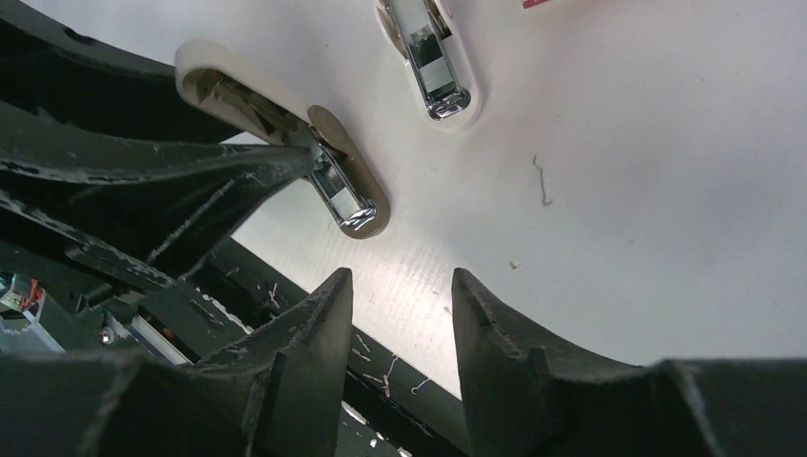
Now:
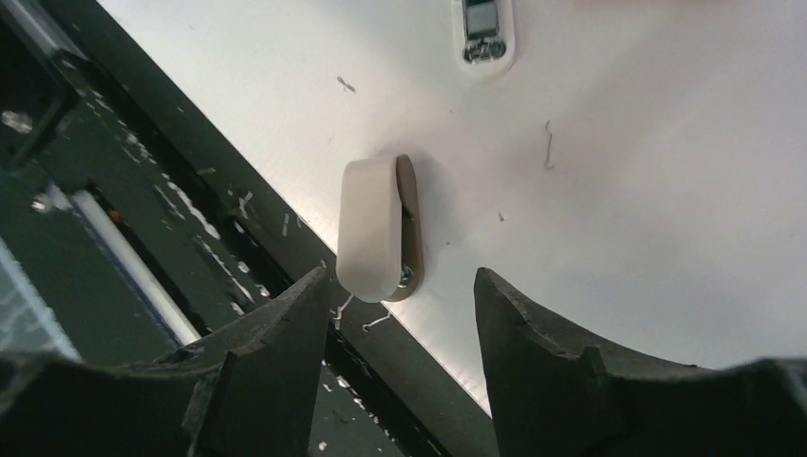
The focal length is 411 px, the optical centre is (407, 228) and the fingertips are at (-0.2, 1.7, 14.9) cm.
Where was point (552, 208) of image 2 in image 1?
[562, 244]
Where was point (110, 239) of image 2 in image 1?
[168, 353]
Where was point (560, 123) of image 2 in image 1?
[547, 155]
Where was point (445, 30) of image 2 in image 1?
[406, 95]
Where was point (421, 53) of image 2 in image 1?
[389, 120]
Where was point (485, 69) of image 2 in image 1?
[456, 120]
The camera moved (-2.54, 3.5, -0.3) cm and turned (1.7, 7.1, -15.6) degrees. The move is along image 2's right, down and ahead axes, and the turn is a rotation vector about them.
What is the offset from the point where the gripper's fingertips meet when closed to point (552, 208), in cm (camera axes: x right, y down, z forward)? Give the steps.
Match in image 1: (562, 244)
Lens distortion: small
With the camera's turn undone = (562, 244) rotated by (-1.7, -7.1, 15.6) degrees = (496, 288)
Shift in y = 288 - 208 = 80 px
Pixels from centre = 288 - 228 = 60 px
Depth = (focal length * move down - pixels from centre * move ahead) / shift = (411 * 3.5 - 60 * (-0.3)) / 80 = (1438.5 - (-18)) / 80 = 1456.5 / 80 = 18.2 cm
Right of the camera = (x - centre x) * depth / focal length = (552 - 407) * 18.2 / 411 = 6.4 cm
Down from the camera = (y - centre y) * depth / focal length = (208 - 228) * 18.2 / 411 = -0.9 cm
Offset = (right, down, depth) - fingertips = (6.4, -0.9, 18.2) - (-0.2, 1.7, 14.9) = (6.6, -2.6, 3.3) cm
Between the fingers? no
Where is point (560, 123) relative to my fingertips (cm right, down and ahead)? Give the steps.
Match in image 1: (547, 155)
Lens distortion: small
With the camera's turn undone = (547, 155) rotated by (-1.7, -7.1, 15.6) degrees = (504, 202)
Shift in y = 202 - 123 = 79 px
Pixels from centre = 202 - 228 = -26 px
Depth = (focal length * move down - pixels from centre * move ahead) / shift = (411 * 3.5 - (-26) * (-0.3)) / 79 = (1438.5 - 7.8) / 79 = 1430.7 / 79 = 18.1 cm
Right of the camera = (x - centre x) * depth / focal length = (560 - 407) * 18.1 / 411 = 6.7 cm
Down from the camera = (y - centre y) * depth / focal length = (123 - 228) * 18.1 / 411 = -4.6 cm
Offset = (right, down, depth) - fingertips = (6.7, -4.6, 18.1) - (-0.2, 1.7, 14.9) = (6.9, -6.3, 3.2) cm
Between the fingers? no
